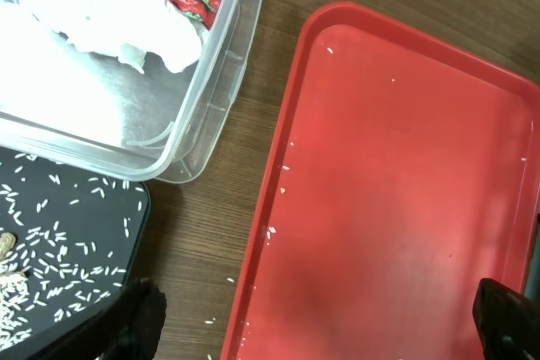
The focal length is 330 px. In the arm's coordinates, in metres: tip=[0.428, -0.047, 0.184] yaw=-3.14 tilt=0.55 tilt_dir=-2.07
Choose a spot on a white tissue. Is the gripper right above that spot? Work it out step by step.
White tissue: at (118, 40)
Where the gripper would land: (255, 225)
Error right in the picture ~ -0.097 m
Error up in the picture ~ 0.131 m
Picture right, in the arm's axes = (cos(yaw), sin(yaw)) = (cos(-3.14), sin(-3.14)) = (-1.000, -0.002)
Picture up, in the arm's axes = (-sin(yaw), cos(yaw)) = (0.002, -1.000)
Move = error right * picture right + error up * picture up = -0.097 * (-1.000, -0.002) + 0.131 * (0.002, -1.000) = (0.097, -0.131) m
New position = tip + move = (0.428, -0.047) + (0.097, -0.131) = (0.525, -0.178) m
Distance to move = sqrt(0.097**2 + (-0.131)**2) = 0.163 m
Lined up (within 0.02 m)? 0.163 >= 0.02, so no
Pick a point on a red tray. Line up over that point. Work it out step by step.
Red tray: at (400, 190)
Where the gripper would land: (255, 225)
Error right in the picture ~ 0.141 m
Error up in the picture ~ 0.031 m
Picture right, in the arm's axes = (cos(yaw), sin(yaw)) = (cos(-3.14), sin(-3.14)) = (-1.000, -0.002)
Picture up, in the arm's axes = (-sin(yaw), cos(yaw)) = (0.002, -1.000)
Move = error right * picture right + error up * picture up = 0.141 * (-1.000, -0.002) + 0.031 * (0.002, -1.000) = (-0.141, -0.031) m
New position = tip + move = (0.428, -0.047) + (-0.141, -0.031) = (0.287, -0.078) m
Distance to move = sqrt((-0.141)**2 + (-0.031)**2) = 0.144 m
Lined up before moving (within 0.02 m)? 0.144 >= 0.02, so no
